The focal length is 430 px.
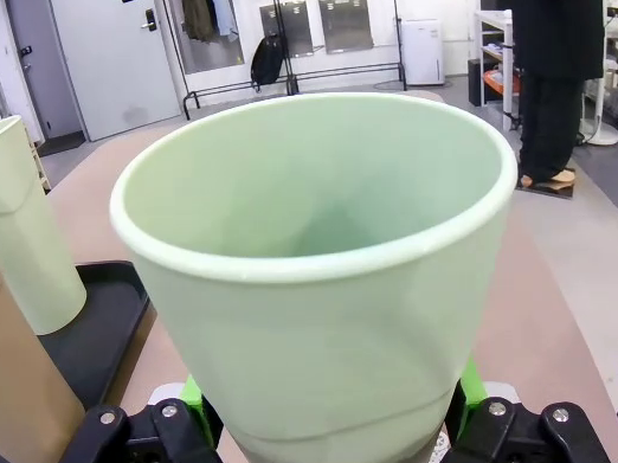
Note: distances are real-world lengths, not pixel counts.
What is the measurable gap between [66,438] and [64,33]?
439.5 cm

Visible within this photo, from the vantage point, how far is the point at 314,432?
8.3 cm

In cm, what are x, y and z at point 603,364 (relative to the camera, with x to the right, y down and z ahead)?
(90.8, 41.6, 106.5)

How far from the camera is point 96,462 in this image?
0.255 feet

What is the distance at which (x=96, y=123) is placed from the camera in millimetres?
3907

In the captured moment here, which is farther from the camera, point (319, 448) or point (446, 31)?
point (446, 31)

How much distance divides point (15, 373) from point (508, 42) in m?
2.720

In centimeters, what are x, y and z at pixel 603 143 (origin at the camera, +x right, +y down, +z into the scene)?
(178.1, -53.4, 213.8)

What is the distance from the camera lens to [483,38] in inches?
106.72

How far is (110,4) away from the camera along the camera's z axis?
326.6cm

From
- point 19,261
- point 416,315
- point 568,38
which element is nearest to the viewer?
point 416,315

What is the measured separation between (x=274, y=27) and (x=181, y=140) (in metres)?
3.820

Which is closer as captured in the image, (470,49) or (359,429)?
(359,429)

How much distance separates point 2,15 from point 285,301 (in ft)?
17.487

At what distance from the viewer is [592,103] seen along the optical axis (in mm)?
2362

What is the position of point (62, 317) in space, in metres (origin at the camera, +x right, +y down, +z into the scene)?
(-0.196, 0.068, 0.297)

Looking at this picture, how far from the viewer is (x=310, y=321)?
0.202 ft

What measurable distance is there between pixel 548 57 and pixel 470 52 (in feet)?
7.090

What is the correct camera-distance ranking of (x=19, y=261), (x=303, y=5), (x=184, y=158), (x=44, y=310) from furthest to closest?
(x=303, y=5), (x=44, y=310), (x=19, y=261), (x=184, y=158)

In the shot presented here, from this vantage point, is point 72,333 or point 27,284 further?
point 72,333

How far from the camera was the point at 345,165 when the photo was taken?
12.7 centimetres

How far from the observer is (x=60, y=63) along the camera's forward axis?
12.692ft

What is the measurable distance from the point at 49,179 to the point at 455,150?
397.5cm
